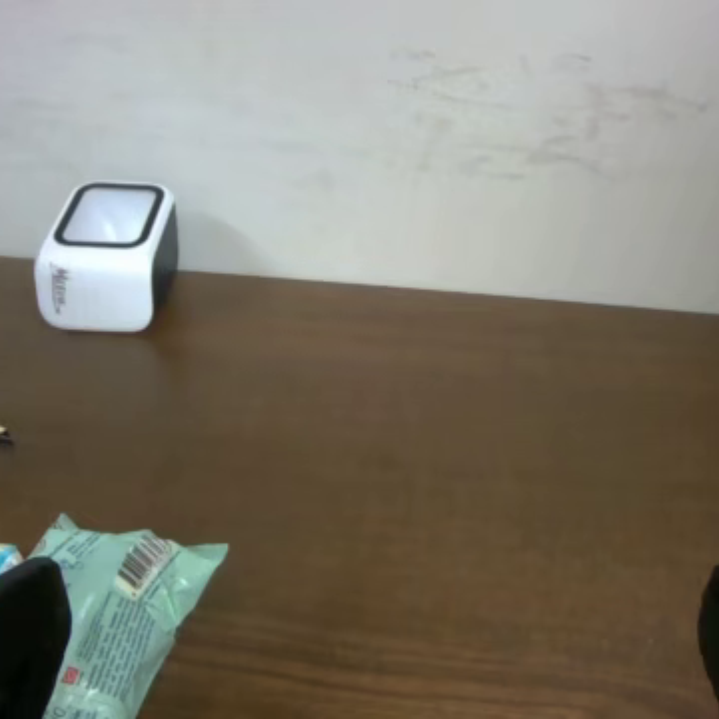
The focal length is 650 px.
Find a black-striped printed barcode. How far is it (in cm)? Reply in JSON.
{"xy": [144, 560], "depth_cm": 26.6}
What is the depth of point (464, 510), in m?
0.366
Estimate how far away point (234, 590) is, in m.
0.307
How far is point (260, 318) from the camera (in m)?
0.562
